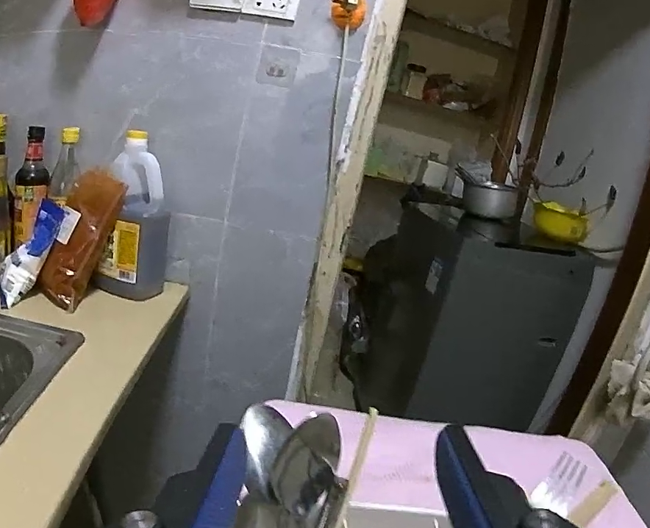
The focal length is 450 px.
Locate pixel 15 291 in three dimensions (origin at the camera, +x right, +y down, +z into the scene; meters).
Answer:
(-0.452, 0.026, 0.550)

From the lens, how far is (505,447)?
493mm

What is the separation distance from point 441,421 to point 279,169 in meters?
0.96

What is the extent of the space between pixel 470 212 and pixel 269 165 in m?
0.96

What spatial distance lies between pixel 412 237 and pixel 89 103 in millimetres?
1074

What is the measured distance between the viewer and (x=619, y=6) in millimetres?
1197

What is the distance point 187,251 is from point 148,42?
1.185 ft

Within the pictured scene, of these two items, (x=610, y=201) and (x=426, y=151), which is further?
(x=426, y=151)

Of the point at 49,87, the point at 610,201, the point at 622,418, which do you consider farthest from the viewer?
the point at 610,201

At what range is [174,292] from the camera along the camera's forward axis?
721mm

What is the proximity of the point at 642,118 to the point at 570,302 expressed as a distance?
634 mm

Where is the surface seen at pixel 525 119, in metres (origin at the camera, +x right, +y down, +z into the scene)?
(0.887, -0.673, 1.831)

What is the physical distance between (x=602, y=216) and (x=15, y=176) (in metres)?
1.54

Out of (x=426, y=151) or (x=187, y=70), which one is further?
(x=426, y=151)

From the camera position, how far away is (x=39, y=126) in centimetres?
65.3

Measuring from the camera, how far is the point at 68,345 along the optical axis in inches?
19.29

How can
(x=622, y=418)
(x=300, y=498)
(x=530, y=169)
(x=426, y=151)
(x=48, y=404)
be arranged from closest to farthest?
(x=300, y=498) → (x=48, y=404) → (x=622, y=418) → (x=530, y=169) → (x=426, y=151)

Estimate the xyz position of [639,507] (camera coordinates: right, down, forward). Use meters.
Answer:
(0.750, 0.555, 0.765)

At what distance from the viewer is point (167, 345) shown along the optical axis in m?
0.79

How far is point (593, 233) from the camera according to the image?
1.29 meters

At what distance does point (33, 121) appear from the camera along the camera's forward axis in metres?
0.65

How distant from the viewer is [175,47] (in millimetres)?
638

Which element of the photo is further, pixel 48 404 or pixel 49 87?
pixel 49 87
